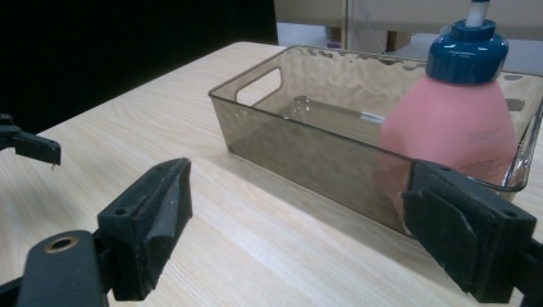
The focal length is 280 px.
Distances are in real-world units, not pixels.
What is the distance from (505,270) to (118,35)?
116.9 centimetres

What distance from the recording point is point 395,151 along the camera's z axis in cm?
19.3

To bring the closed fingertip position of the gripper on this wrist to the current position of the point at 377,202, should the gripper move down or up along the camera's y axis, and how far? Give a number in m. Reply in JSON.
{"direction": "down", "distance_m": 0.031}

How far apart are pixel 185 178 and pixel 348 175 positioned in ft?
0.507

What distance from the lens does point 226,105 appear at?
0.274m

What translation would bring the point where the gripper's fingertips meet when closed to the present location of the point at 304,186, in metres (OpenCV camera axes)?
(0.023, 0.025, 0.158)

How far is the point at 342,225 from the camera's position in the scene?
231 mm

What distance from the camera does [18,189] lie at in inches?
13.36

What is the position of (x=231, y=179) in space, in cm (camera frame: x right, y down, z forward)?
(-4.2, 2.8, 29.5)

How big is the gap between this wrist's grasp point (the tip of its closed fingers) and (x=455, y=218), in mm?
57

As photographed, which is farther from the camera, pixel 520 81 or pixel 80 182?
pixel 80 182

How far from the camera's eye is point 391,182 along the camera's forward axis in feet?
0.624

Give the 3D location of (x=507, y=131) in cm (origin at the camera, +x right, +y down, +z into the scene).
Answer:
(14.0, -1.3, 16.3)

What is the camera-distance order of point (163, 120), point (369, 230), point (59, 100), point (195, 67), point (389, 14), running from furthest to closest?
1. point (389, 14)
2. point (59, 100)
3. point (195, 67)
4. point (163, 120)
5. point (369, 230)

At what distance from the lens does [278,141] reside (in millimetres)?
251

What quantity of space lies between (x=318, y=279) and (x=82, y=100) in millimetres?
1010

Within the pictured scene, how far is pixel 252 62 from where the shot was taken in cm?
55.5

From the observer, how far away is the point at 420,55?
1939mm

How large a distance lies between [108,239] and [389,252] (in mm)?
198

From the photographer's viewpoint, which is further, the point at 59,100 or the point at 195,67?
the point at 59,100

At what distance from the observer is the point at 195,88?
49.6 cm

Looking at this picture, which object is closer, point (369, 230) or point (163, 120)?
point (369, 230)

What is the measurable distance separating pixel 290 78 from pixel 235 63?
0.748 ft

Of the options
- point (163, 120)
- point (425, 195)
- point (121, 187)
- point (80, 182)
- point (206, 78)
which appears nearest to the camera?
point (425, 195)

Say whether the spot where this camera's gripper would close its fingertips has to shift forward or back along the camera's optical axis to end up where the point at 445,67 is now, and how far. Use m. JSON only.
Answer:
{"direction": "forward", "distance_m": 0.042}

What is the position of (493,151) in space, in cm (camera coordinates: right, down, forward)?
(13.2, -0.1, 16.3)

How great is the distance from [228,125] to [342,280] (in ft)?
0.600
